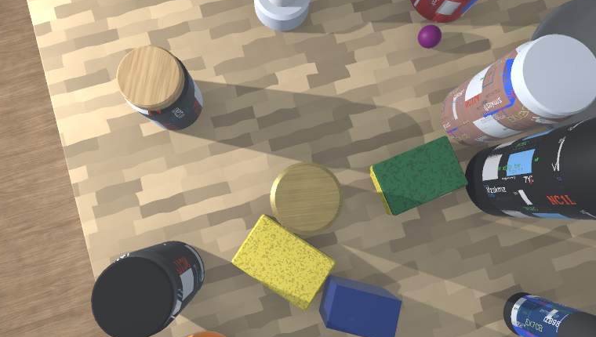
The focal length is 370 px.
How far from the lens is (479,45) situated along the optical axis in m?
0.49

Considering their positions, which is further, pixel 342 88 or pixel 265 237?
pixel 342 88

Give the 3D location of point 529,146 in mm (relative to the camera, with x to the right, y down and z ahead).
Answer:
(222, -21, 364)

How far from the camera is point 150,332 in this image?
12.03 inches

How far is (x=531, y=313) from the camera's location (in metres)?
0.41

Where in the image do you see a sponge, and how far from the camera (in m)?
(417, 175), 0.440 m

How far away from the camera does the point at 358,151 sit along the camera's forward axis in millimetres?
466

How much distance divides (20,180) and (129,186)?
1.22m

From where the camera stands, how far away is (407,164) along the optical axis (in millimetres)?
441

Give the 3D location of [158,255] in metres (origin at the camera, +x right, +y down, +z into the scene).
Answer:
(-0.124, 0.078, 0.331)

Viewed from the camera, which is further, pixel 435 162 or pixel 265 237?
pixel 435 162

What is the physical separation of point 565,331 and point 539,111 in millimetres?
212

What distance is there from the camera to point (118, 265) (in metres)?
0.31

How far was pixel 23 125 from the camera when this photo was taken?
1366 millimetres

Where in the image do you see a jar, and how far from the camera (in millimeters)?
(147, 290), 309 millimeters

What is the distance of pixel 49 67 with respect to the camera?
45.2cm

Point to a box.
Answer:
(359, 309)

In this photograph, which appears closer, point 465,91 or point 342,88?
point 465,91

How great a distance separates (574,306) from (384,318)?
0.850 feet

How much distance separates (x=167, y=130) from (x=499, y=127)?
0.37m
